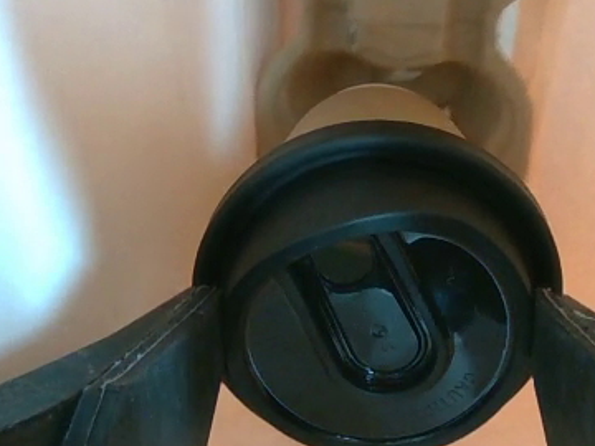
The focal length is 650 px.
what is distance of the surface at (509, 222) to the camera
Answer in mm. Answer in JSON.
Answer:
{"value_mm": 138}
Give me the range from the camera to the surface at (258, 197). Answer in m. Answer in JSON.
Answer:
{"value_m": 0.148}
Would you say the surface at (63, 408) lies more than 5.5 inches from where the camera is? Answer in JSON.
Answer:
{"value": false}
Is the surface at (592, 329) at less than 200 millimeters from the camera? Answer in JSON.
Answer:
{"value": true}
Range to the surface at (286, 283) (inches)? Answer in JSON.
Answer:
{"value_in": 5.6}
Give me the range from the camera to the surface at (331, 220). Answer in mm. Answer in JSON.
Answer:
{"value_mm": 130}
